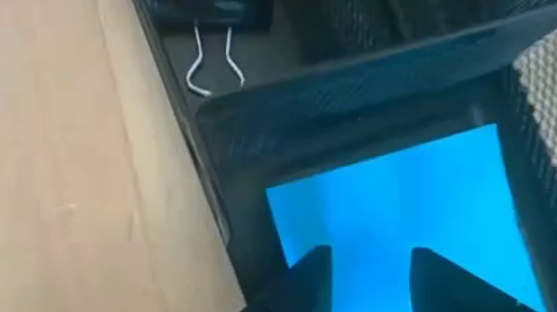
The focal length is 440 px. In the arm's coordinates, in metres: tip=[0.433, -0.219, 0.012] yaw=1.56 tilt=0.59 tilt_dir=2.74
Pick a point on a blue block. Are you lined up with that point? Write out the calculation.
Blue block: pixel (401, 218)
Where the gripper would land: (366, 276)
Gap right in the picture ≈ 0.010 m
Gap up in the picture ≈ 0.015 m
Picture right, in the arm's axes = (cos(yaw), sin(yaw)) = (cos(1.56), sin(1.56)) = (0.011, 1.000)
Picture up, in the arm's axes = (-sin(yaw), cos(yaw)) = (-1.000, 0.011)
Move = gap right * picture right + gap up * picture up = 0.010 * (0.011, 1.000) + 0.015 * (-1.000, 0.011) = (-0.015, 0.010) m
Target = tip + move = (0.433, -0.219) + (-0.015, 0.010) = (0.418, -0.209) m
Distance to move = sqrt((-0.015)^2 + 0.010^2) = 0.018 m
Lined up (within 0.02 m)? 0.018 < 0.02, so yes
